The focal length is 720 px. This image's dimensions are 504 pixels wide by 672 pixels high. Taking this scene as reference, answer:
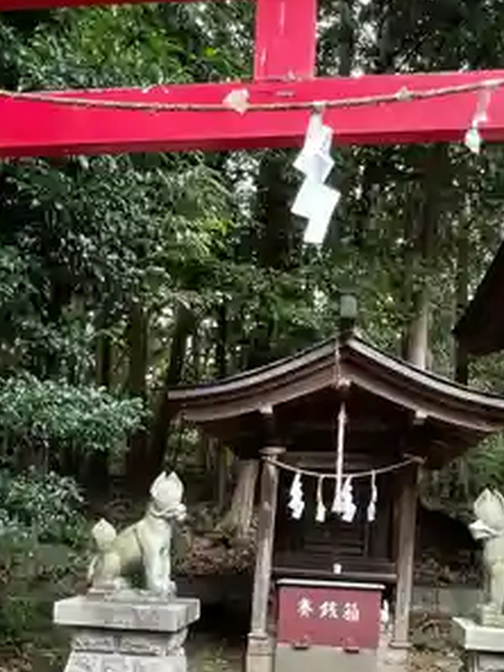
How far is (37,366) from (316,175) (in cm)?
527

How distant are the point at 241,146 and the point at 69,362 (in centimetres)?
417

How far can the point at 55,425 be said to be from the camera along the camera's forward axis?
219 inches

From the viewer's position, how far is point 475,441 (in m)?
6.83

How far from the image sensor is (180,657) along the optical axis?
5.04 m

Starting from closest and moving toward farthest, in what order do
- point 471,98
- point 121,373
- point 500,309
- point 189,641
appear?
point 471,98 < point 189,641 < point 500,309 < point 121,373

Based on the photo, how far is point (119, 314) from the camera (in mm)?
7556

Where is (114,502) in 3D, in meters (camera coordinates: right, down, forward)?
(-2.74, 3.39, 14.27)

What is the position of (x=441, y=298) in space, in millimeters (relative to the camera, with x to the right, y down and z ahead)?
(3735, -614, 14518)

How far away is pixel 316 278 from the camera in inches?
529

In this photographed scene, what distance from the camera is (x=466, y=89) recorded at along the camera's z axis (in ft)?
7.69

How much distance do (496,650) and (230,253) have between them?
33.7ft

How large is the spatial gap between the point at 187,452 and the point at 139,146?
17701 millimetres

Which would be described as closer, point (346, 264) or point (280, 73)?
point (280, 73)

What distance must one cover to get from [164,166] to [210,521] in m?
9.13

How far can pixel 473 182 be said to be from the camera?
527 inches

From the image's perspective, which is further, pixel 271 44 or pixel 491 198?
pixel 491 198

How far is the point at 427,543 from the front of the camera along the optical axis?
11932 mm

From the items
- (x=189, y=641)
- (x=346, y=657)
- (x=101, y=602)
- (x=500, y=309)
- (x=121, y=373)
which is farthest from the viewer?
(x=121, y=373)

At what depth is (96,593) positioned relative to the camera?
5.06 meters

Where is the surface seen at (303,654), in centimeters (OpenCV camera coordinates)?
(47, 296, 623)

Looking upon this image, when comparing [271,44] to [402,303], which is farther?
[402,303]

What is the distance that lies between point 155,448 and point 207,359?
5.33m
